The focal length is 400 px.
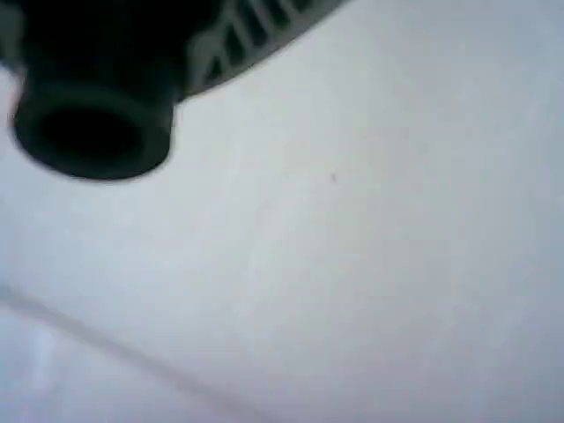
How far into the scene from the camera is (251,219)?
238 millimetres

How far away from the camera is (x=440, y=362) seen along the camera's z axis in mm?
251

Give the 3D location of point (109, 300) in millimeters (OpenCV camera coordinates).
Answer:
(-106, 60, 254)

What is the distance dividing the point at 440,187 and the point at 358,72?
0.263 feet

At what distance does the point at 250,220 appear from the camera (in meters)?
0.238

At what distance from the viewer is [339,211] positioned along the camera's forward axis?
0.236 meters

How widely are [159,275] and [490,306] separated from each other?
20.3 centimetres

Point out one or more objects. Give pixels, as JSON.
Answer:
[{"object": "black sleeve", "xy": [92, 132]}]

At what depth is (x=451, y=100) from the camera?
0.726ft

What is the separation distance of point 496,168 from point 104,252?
237 mm

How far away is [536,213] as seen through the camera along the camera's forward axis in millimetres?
232

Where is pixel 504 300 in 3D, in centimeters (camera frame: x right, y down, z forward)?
(13.7, 5.7, 24.3)

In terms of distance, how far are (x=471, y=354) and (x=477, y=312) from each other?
0.092 ft

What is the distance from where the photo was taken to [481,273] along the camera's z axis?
0.787ft

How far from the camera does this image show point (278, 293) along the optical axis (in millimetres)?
247
